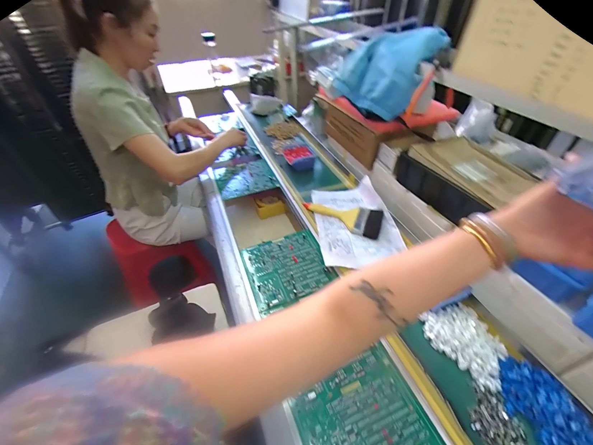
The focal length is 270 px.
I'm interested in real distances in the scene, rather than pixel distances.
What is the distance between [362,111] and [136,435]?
0.74 meters

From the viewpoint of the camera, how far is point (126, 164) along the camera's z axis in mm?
880

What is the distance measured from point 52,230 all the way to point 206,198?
4.636ft

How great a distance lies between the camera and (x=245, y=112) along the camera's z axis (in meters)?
1.33

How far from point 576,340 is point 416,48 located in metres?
0.64

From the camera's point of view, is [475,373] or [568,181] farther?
[475,373]

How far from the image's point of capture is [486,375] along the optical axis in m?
0.44

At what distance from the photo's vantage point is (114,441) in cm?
15.6

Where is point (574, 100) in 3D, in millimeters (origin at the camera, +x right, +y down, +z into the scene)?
(570, -250, 560)

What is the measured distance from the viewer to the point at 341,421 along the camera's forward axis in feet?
1.37

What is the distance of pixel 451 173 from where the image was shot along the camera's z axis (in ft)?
2.01

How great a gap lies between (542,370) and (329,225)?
0.47m

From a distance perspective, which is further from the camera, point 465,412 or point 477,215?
point 465,412

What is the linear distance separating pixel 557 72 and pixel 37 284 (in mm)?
2273

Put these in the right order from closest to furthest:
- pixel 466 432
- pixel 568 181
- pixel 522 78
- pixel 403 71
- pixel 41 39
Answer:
pixel 568 181
pixel 466 432
pixel 522 78
pixel 403 71
pixel 41 39

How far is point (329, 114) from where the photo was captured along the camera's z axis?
3.159 feet

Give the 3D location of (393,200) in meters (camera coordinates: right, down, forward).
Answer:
(0.272, -0.063, 0.763)

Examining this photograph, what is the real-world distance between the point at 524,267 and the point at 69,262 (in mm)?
2122

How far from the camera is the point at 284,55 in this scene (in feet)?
4.54

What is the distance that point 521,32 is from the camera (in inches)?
16.46

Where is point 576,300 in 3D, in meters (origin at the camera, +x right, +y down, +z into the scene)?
(0.453, 0.126, 0.441)

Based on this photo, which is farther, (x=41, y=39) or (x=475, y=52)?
(x=41, y=39)

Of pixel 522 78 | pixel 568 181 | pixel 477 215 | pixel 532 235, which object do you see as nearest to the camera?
pixel 568 181
